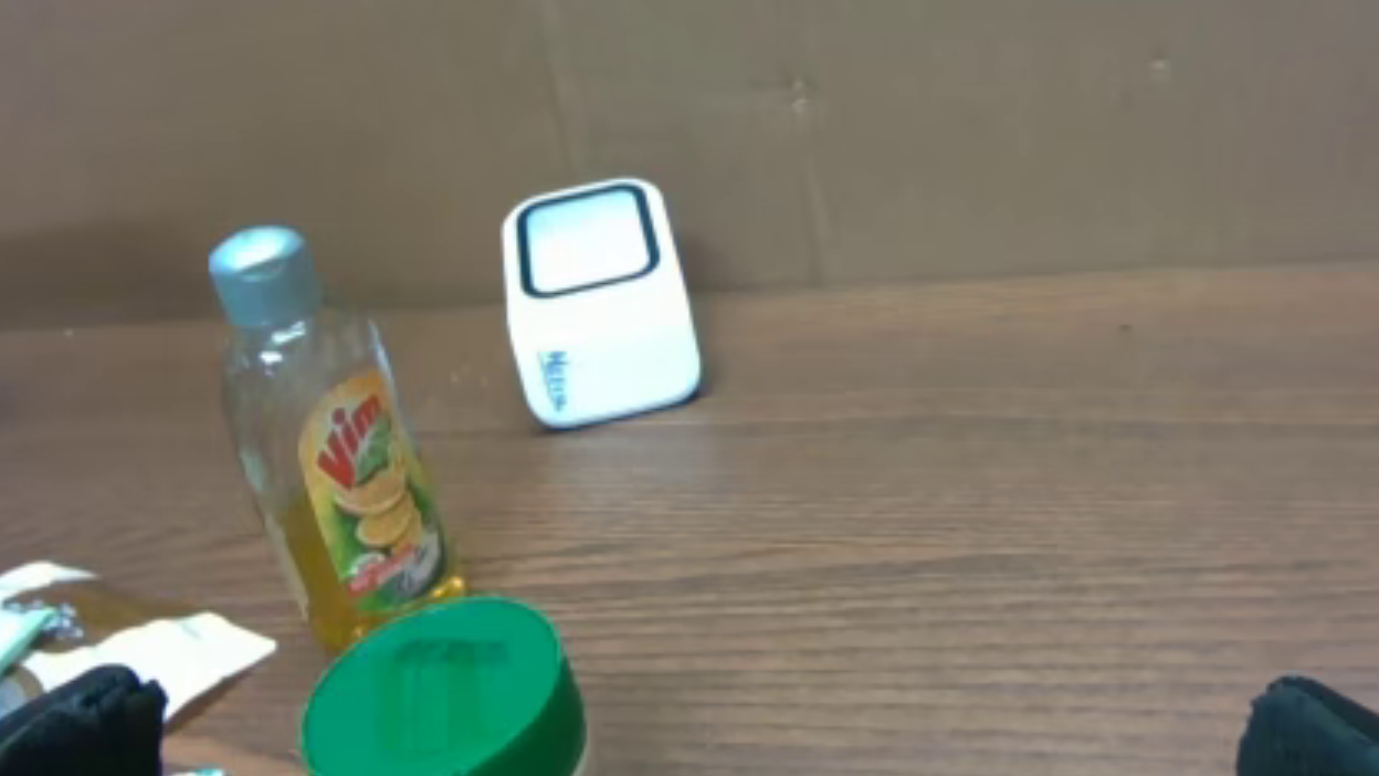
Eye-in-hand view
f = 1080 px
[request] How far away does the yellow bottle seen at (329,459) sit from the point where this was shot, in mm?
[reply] Around 369 mm.
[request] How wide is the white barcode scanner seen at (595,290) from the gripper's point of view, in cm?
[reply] Roughly 8.8 cm.
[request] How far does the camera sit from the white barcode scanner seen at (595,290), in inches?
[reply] That's 21.1 in.
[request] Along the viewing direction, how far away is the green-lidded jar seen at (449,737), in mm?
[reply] Somewhere near 249 mm.
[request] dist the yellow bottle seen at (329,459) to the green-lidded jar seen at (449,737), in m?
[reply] Roughly 0.149 m in a straight line.
